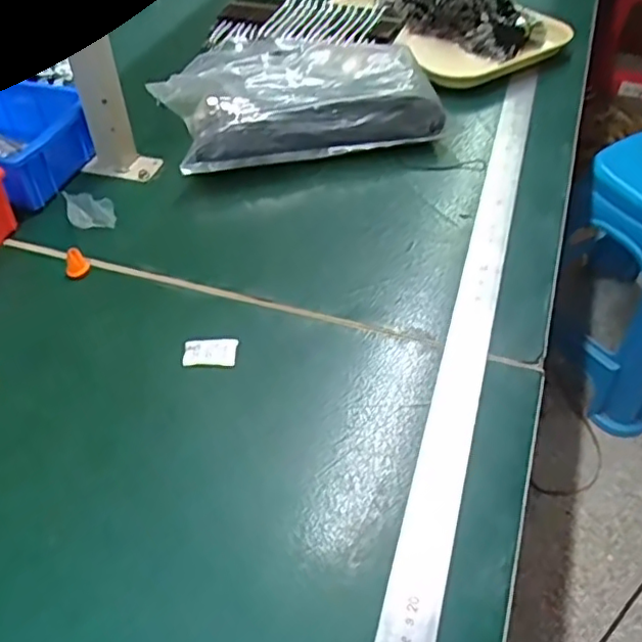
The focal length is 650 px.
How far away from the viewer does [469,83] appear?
0.774 metres

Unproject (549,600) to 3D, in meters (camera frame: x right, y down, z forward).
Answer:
(0.382, 0.467, 1.088)

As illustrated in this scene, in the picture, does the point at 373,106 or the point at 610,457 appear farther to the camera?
the point at 610,457

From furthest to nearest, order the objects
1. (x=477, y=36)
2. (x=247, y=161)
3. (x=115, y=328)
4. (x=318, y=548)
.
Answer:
(x=477, y=36) → (x=247, y=161) → (x=115, y=328) → (x=318, y=548)

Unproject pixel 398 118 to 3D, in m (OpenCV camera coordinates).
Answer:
(0.079, -0.207, 0.664)

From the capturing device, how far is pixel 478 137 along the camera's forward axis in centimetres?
70.0

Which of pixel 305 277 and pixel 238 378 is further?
pixel 305 277

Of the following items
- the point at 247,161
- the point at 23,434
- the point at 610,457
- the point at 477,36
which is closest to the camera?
the point at 23,434

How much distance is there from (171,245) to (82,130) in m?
0.169

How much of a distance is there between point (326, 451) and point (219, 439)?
0.250 feet

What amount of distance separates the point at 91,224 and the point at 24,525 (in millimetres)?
288

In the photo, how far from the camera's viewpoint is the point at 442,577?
385mm

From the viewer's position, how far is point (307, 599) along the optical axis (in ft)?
1.237

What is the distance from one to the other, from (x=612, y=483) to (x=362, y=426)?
0.987m

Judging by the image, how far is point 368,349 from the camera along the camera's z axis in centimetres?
50.1

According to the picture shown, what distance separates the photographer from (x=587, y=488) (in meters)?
1.238

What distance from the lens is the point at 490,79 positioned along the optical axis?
775 millimetres

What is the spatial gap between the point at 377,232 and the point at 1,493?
368 millimetres

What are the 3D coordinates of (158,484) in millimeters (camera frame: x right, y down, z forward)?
(-108, 108, 433)

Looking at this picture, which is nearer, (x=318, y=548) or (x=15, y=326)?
(x=318, y=548)

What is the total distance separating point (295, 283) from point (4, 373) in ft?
0.785

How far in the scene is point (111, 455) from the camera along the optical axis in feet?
1.474

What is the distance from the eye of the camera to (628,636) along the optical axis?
1.048m
